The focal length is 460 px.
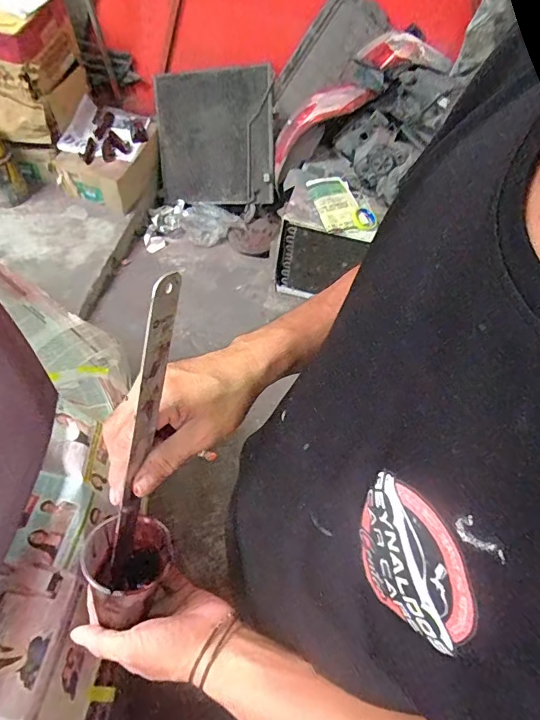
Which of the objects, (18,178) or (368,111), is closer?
(368,111)

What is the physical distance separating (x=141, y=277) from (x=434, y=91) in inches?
47.54

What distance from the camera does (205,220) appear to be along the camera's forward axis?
189.6cm

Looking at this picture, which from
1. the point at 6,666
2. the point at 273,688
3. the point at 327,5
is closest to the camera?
the point at 273,688

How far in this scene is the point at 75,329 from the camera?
2.964 ft

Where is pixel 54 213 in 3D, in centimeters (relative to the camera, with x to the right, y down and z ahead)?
(-84.1, -57.3, 181.5)

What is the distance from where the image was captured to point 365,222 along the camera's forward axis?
1.516 meters

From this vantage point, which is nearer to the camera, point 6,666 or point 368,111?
point 6,666

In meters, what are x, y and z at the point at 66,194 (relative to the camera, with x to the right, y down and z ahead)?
(-0.785, -0.640, 1.795)

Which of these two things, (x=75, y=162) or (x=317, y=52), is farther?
(x=75, y=162)

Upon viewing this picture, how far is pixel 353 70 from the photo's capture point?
1425mm

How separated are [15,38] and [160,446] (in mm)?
1593

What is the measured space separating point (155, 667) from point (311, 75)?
164.3 centimetres

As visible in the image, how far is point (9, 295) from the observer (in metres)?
0.836

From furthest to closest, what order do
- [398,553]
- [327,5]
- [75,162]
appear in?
[75,162] > [327,5] > [398,553]

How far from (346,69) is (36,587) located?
1563 millimetres

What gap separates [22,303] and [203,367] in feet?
2.020

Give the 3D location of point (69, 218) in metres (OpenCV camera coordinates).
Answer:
(-0.790, -0.558, 1.826)

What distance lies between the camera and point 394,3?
4.339 feet

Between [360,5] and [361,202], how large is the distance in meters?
0.544

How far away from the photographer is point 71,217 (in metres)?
1.829

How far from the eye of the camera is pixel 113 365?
35.87 inches

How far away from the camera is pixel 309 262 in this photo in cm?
165.3
